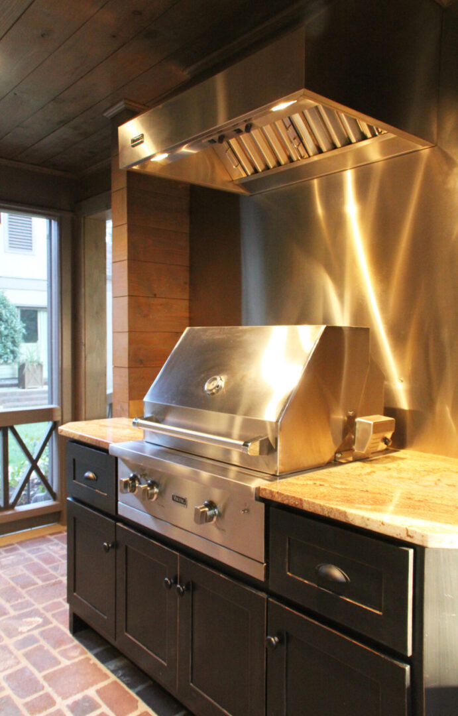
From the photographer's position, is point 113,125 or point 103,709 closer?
point 103,709

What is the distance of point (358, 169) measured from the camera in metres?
1.96

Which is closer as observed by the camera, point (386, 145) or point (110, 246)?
point (386, 145)

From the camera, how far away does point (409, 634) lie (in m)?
1.10

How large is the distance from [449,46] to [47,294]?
2813 mm

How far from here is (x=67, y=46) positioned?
206cm

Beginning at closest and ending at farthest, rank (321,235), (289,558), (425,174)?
1. (289,558)
2. (425,174)
3. (321,235)

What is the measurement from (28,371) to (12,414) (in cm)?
30

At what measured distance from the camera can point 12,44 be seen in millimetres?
2045

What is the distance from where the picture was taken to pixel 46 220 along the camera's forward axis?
3.65m

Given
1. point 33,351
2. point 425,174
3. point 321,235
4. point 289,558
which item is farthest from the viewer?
point 33,351

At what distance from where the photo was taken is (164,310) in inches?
109

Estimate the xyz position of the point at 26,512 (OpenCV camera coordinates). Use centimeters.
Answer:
(-132, 100, 352)

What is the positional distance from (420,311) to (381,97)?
2.21ft

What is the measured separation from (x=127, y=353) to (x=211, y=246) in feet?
2.22

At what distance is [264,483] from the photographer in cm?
145

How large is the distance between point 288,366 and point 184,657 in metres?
0.98

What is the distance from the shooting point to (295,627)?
134cm

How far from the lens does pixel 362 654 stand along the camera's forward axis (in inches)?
46.6

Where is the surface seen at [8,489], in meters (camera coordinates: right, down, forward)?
(-1.44, 0.86, 3.51)

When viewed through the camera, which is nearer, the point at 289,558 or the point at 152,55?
the point at 289,558

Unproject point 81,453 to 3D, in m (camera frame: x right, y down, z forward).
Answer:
(-0.61, 0.40, 2.24)

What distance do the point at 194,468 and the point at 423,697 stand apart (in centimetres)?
81
